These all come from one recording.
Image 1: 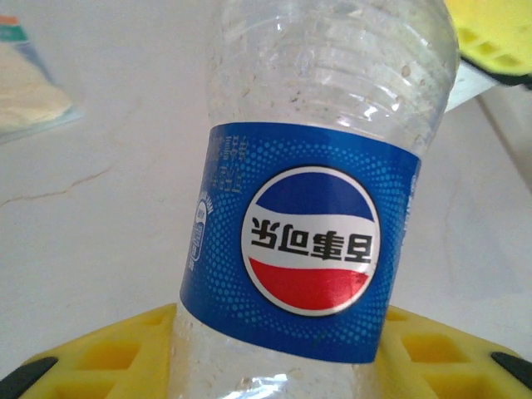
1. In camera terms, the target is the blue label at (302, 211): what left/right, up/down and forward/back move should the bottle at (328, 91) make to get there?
0.6 cm to the left, then 2.5 cm down, then 0.8 cm back
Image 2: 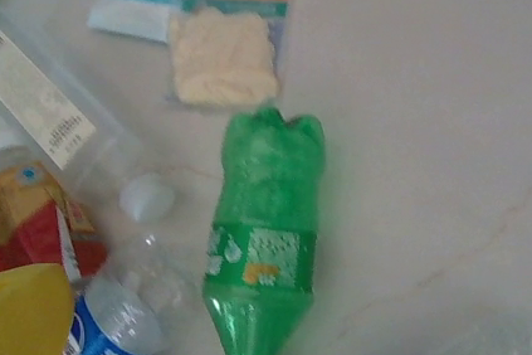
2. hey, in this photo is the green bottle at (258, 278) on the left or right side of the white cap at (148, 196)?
Right
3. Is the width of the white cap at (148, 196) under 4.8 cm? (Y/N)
Y
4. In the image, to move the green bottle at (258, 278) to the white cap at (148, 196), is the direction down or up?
Up
